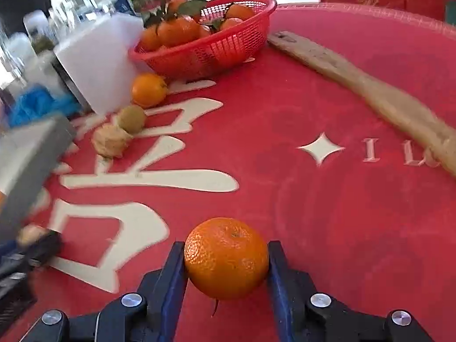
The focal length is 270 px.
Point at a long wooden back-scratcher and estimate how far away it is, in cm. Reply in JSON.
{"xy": [399, 107], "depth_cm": 15.3}
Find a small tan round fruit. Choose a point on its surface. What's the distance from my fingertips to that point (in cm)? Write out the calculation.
Where the fingertips would meet: at (229, 254), depth ≈ 12.9 cm
Small tan round fruit: at (130, 119), depth ≈ 22.2 cm
Forward = object depth − fingertip depth = 22.2 − 12.9 = 9.3 cm
Right of the fingertips ≈ -8.5 cm
Down from the fingertips ≈ -8.8 cm
Total distance = √(forward² + right² + down²) = √(9.3² + (-8.5)² + (-8.8)²) = 15.4 cm
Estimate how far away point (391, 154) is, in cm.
14.4
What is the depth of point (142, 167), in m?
0.205
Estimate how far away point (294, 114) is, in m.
0.190
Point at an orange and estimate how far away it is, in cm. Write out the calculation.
Location: (225, 254)
Opposite edges: (184, 260), (267, 255)
Size in pixels = √((267 − 184)² + (260 − 255)²) = 83 px
True size ≈ 3.3 cm
Distance from the camera = focal length × true size / size in pixels = 270 × 3.3 / 83 = 10.7 cm
